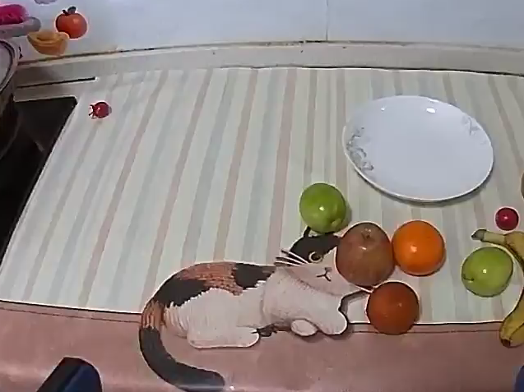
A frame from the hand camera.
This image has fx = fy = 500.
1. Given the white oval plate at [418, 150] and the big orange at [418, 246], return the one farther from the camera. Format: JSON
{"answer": "white oval plate"}
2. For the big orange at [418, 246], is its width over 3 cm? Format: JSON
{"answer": true}
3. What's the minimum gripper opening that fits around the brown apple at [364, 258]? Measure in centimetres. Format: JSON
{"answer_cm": 6.0}
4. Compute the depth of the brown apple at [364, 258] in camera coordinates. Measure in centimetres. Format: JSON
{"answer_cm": 51.9}
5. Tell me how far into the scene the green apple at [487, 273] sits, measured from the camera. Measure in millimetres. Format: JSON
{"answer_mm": 510}
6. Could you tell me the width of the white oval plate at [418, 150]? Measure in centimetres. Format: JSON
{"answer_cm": 20.6}
